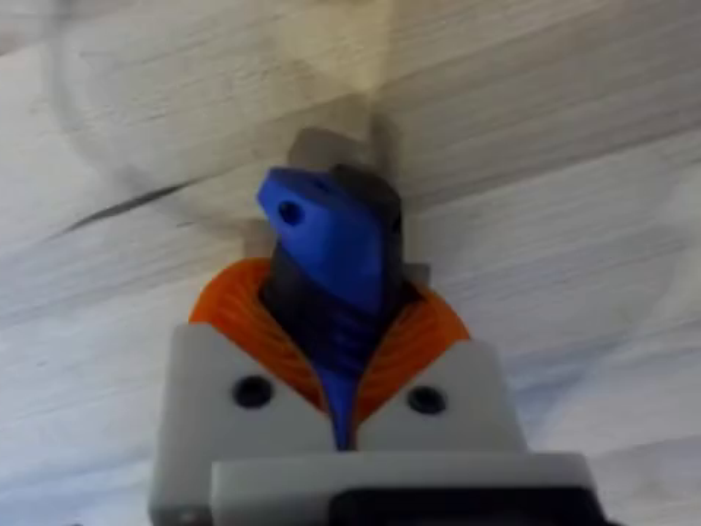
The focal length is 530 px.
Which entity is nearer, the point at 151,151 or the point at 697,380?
the point at 151,151

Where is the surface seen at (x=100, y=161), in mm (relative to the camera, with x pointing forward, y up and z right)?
(181, 35, -86)

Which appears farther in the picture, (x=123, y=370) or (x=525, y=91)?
(x=123, y=370)

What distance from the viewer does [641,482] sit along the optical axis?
0.255 m

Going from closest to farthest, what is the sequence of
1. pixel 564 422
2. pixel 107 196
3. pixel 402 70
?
pixel 402 70 < pixel 107 196 < pixel 564 422

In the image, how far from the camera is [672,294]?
20.4 centimetres

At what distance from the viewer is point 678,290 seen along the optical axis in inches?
8.00

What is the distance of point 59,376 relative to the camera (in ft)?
0.749

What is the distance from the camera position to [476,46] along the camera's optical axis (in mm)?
162

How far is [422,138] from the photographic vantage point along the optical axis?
0.577 feet

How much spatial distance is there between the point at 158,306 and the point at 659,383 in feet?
0.680

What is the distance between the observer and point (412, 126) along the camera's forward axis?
0.174 meters

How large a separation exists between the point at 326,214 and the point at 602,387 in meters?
0.147

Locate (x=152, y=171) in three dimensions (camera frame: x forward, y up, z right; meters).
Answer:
(0.182, 0.032, -0.068)

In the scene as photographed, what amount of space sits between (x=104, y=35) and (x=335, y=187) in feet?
0.279

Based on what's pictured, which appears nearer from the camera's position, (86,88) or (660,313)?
(86,88)

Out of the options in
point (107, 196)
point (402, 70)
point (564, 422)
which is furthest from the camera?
point (564, 422)

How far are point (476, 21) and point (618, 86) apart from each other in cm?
5.0

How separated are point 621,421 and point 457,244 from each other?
0.117m

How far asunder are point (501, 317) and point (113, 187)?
152mm

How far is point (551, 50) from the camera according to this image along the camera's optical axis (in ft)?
0.534

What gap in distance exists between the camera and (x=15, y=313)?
0.212 m

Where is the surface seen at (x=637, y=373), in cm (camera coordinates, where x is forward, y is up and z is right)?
(22.3, -4.5, 11.8)
